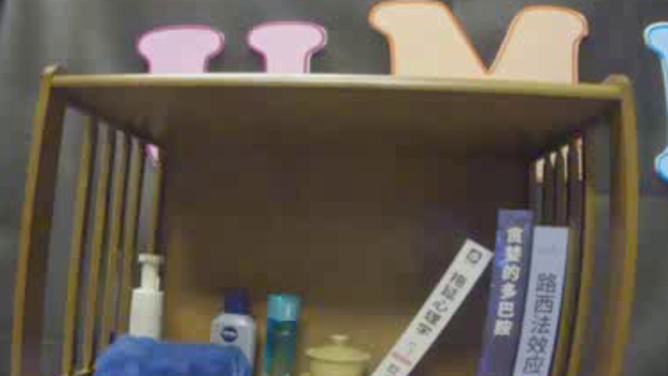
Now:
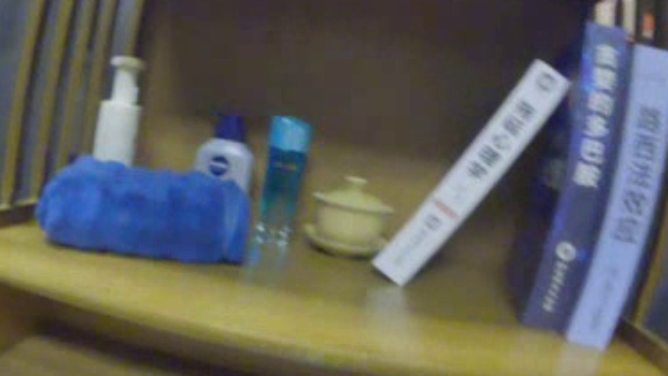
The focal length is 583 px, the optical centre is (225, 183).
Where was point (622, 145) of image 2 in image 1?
[527, 303]
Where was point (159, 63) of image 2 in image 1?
[175, 246]
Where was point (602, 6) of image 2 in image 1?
[537, 165]
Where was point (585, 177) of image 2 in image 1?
[501, 329]
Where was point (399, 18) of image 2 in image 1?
[366, 197]
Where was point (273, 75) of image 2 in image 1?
[266, 257]
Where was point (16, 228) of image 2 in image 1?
out of view
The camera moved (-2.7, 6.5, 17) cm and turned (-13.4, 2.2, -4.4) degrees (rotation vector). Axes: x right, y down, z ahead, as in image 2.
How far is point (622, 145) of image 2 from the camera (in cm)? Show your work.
In image 1: (527, 303)
Lens distortion: too large to triangulate
Depth by eye ≈ 34.5 cm
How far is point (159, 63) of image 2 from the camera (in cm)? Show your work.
In image 1: (175, 246)
Lens distortion: too large to triangulate
Depth by eye ≈ 68.7 cm
